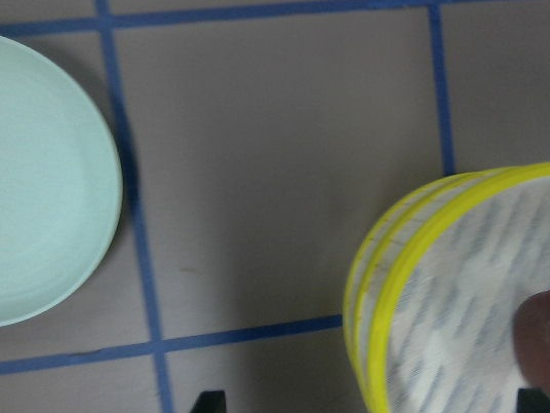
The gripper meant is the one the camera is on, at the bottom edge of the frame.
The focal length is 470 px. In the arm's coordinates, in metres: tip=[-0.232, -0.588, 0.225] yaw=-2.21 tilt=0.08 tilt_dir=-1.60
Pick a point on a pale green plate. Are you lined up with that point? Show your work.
Pale green plate: pixel (60, 166)
Where the gripper would land: (329, 282)
Gap right in the image ≈ -0.205 m
Gap up in the image ≈ 0.095 m
Image right, in the arm's axes = (cos(yaw), sin(yaw)) = (cos(-2.21), sin(-2.21)) = (-0.597, -0.803)
Image up, in the arm's axes = (-sin(yaw), cos(yaw)) = (0.803, -0.597)
Move = gap right · image right + gap up · image up = -0.205 · (-0.597, -0.803) + 0.095 · (0.803, -0.597) = (0.199, 0.108) m
Target = tip + move = (-0.232, -0.588) + (0.199, 0.108) = (-0.033, -0.480) m
Distance to move = √(0.199² + 0.108²) = 0.226 m
Lined up (within 0.02 m)? 0.226 ≥ 0.02, so no
